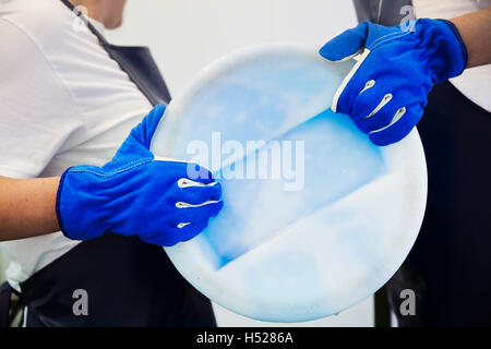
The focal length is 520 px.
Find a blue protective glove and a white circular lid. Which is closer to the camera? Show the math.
Blue protective glove: pixel (139, 194), depth ≈ 60.3 cm
White circular lid: pixel (290, 187), depth ≈ 66.4 cm
Comparison: 60.3 < 66.4
Closer: blue protective glove
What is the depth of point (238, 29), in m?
0.814
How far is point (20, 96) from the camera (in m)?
0.622
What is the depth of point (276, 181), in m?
0.666
